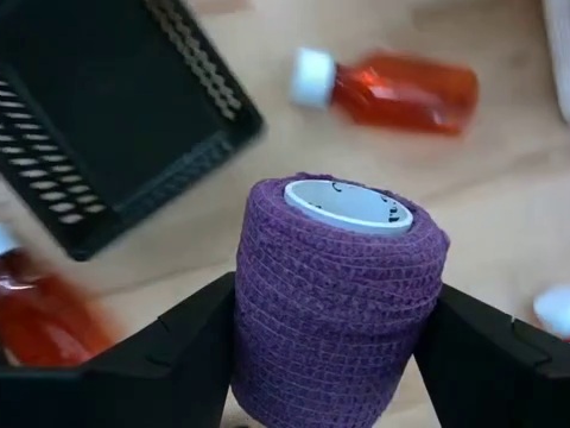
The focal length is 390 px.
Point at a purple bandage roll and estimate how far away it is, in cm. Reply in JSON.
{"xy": [336, 302], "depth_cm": 7.6}
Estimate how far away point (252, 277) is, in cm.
8.3
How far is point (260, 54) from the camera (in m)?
0.233
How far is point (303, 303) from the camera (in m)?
0.077
